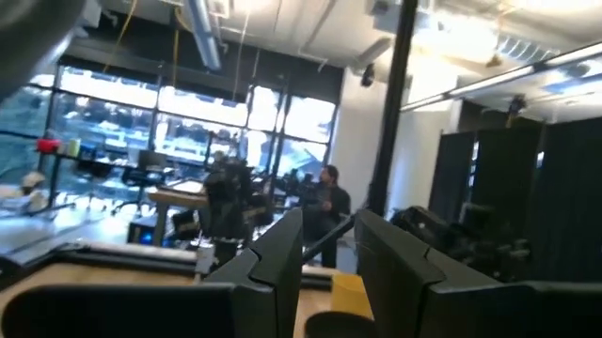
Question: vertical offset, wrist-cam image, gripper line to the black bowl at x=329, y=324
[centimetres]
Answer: 34.0 down

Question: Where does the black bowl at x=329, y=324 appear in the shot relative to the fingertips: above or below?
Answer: Below.

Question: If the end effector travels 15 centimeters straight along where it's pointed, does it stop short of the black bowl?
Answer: Yep.

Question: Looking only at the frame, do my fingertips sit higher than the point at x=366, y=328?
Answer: Yep.

